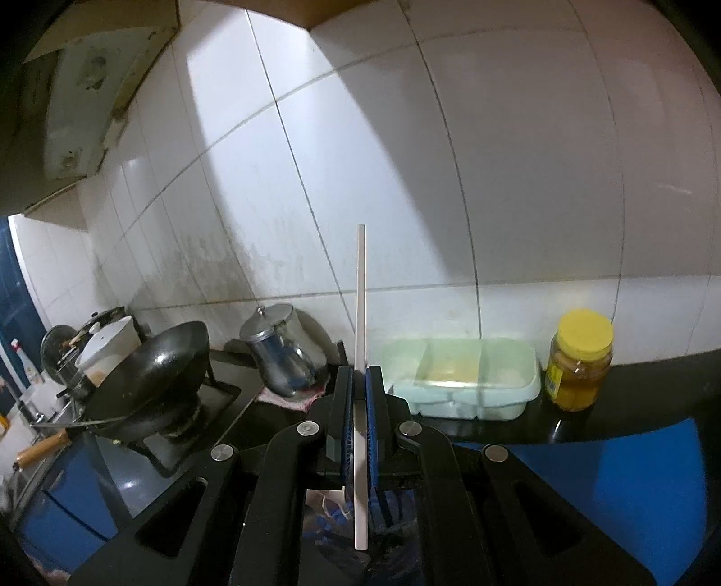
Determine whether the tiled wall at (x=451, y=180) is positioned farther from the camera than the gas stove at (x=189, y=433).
Nope
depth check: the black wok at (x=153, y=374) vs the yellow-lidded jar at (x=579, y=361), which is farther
The black wok
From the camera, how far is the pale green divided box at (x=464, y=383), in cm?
29.9 cm
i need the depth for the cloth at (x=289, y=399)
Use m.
0.437 m
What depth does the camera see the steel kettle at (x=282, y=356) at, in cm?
39.6 cm
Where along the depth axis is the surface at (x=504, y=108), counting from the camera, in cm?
20.3 cm
